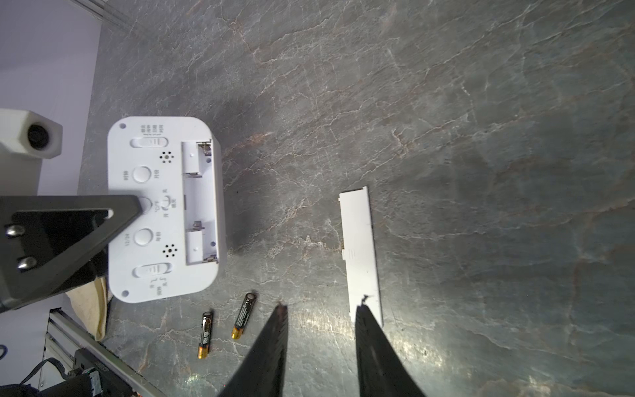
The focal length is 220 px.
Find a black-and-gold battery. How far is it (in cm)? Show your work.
Position in the image: (250, 298)
Opposite edges: (234, 338), (252, 293)
Size in the image = √((252 - 234)² + (338 - 293)²) = 48 px
Real size ≈ 4.7 cm
Distance = focal length · real size / size in the image = 220 · 4.7 / 48 = 21.5 cm
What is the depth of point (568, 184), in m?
0.126
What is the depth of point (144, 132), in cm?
16.9
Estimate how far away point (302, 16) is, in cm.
23.7
